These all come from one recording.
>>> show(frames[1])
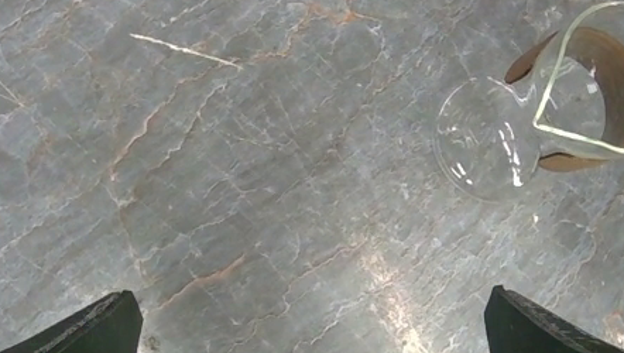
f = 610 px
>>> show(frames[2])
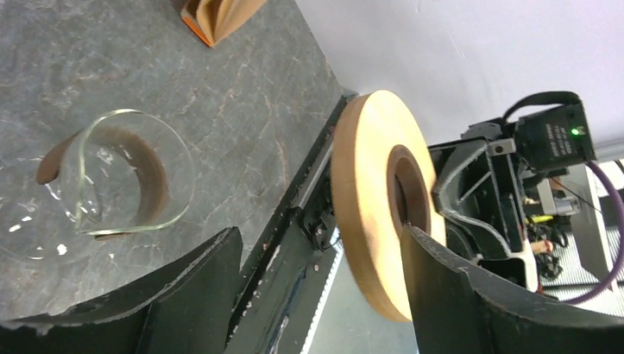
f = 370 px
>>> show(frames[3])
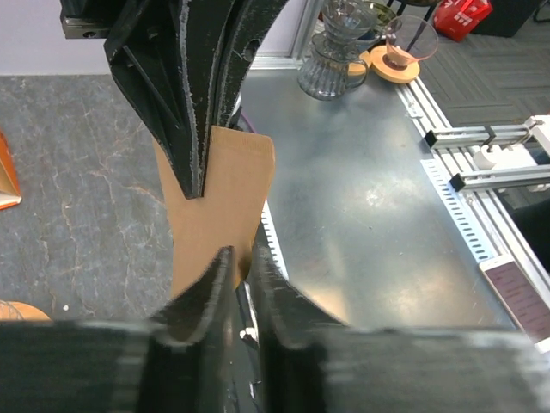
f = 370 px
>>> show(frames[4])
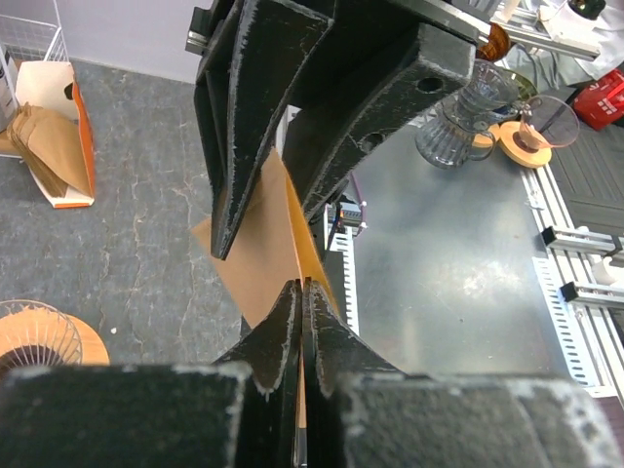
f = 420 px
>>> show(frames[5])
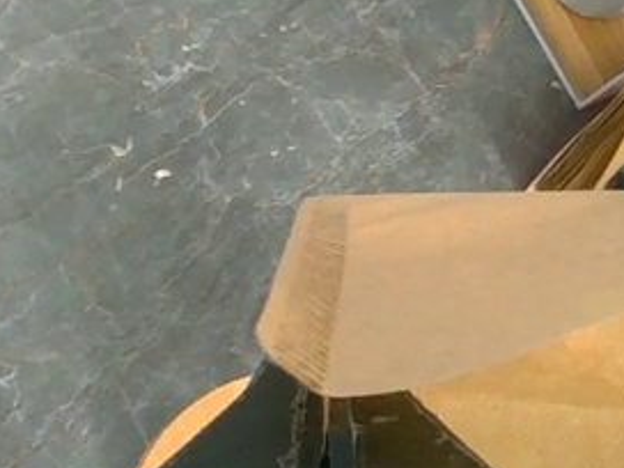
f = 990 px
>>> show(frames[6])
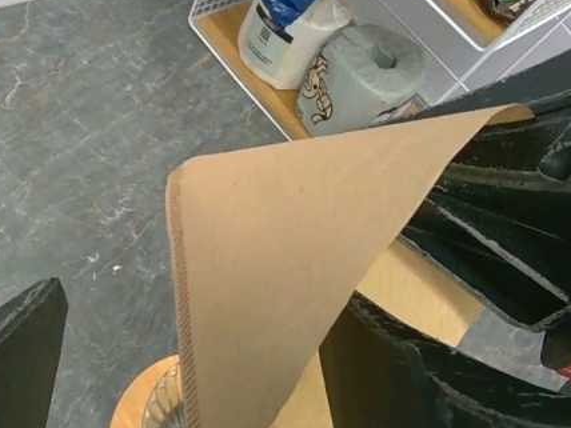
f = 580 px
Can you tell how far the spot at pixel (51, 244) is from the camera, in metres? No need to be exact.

The camera is 0.53 m from the spot at pixel (51, 244).

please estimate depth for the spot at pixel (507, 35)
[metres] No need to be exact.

Looks like 0.49 m.

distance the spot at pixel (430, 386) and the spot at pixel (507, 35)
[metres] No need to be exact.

I'd say 0.47 m.

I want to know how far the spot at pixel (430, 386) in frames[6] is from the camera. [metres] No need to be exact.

Estimated at 0.09 m.

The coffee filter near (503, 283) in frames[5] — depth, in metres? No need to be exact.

The camera is 0.13 m from the coffee filter near (503, 283) in frames[5].

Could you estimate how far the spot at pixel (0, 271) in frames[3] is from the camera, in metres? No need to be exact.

Estimated at 0.47 m.

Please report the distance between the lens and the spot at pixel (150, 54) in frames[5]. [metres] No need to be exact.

Roughly 0.54 m.

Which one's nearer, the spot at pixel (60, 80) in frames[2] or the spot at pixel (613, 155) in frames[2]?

the spot at pixel (60, 80) in frames[2]

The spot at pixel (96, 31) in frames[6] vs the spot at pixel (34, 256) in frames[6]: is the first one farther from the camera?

yes

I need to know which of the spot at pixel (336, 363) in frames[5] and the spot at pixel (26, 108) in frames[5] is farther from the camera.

Looks like the spot at pixel (26, 108) in frames[5].

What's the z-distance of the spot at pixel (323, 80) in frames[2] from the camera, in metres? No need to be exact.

0.72 m.

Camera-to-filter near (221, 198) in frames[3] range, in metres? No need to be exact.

Depth: 0.17 m.

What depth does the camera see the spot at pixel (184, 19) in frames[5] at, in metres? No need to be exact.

It's about 0.55 m away.

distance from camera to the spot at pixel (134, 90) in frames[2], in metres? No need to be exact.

Its depth is about 0.38 m.

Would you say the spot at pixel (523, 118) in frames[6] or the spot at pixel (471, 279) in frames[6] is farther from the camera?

Farther: the spot at pixel (471, 279) in frames[6]

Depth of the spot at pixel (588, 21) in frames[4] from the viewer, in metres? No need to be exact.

Roughly 1.18 m.

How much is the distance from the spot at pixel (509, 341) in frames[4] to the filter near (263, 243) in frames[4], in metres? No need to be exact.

0.59 m or so.

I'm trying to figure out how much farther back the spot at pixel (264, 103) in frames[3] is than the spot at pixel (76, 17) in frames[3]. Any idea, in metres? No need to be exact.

Looks like 0.60 m.

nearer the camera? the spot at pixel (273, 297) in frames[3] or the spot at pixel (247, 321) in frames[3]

That's the spot at pixel (273, 297) in frames[3].

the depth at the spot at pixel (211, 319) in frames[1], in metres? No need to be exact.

Looks like 0.36 m.

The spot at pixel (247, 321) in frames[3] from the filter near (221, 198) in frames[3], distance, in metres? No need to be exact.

Roughly 0.38 m in a straight line.

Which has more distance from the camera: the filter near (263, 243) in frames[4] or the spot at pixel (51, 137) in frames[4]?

The spot at pixel (51, 137) in frames[4] is further away.

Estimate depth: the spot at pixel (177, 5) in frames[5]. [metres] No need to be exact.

The spot at pixel (177, 5) in frames[5] sits about 0.55 m away.

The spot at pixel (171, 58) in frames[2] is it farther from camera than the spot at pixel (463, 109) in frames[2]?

no

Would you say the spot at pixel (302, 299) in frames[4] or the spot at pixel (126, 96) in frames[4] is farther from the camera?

The spot at pixel (126, 96) in frames[4] is deeper.

